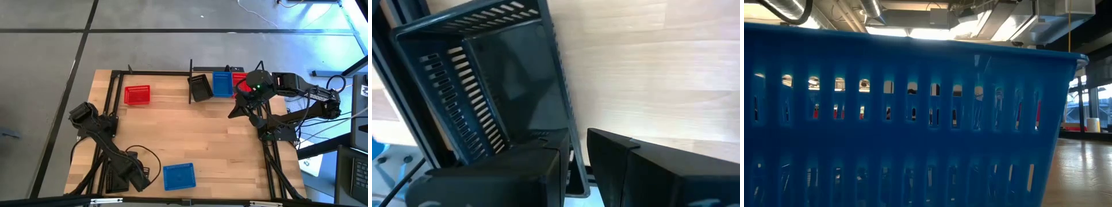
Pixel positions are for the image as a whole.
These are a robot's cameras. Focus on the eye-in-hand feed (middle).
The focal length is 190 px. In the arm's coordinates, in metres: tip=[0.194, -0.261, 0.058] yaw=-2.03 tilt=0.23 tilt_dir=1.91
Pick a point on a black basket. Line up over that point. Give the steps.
Black basket: at (505, 86)
Going straight down, the gripper lands at: (580, 87)
Gap right in the picture ≈ -0.079 m
Gap up in the picture ≈ -0.008 m
Picture right, in the arm's axes = (cos(yaw), sin(yaw)) = (cos(-2.03), sin(-2.03)) = (-0.443, -0.896)
Picture up, in the arm's axes = (-sin(yaw), cos(yaw)) = (0.896, -0.443)
Move = gap right × picture right + gap up × picture up = -0.079 × (-0.443, -0.896) + (-0.008) × (0.896, -0.443) = (0.028, 0.074) m
New position = tip + move = (0.194, -0.261) + (0.028, 0.074) = (0.222, -0.187) m
Distance to move = √(0.028² + 0.074²) = 0.079 m
Already lined up (within 0.02 m)? 0.079 ≥ 0.02, so no
